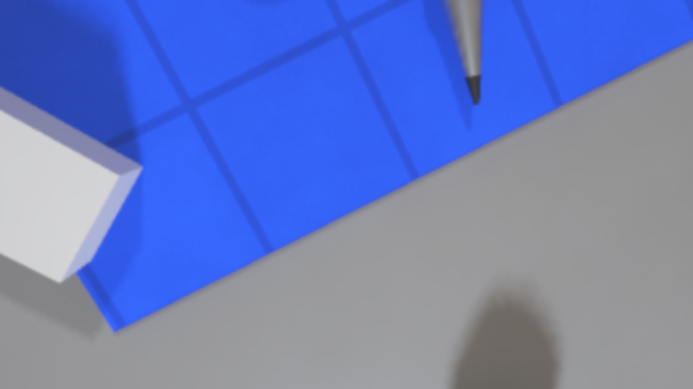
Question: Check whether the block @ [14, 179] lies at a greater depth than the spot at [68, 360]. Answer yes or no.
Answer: no

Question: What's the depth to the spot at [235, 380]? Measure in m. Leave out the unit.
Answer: 0.202

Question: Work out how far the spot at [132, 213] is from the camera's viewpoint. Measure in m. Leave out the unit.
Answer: 0.192

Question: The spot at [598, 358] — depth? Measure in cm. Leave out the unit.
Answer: 20.8

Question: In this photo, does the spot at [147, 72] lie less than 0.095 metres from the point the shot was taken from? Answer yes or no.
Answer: no

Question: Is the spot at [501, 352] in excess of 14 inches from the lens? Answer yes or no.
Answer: no

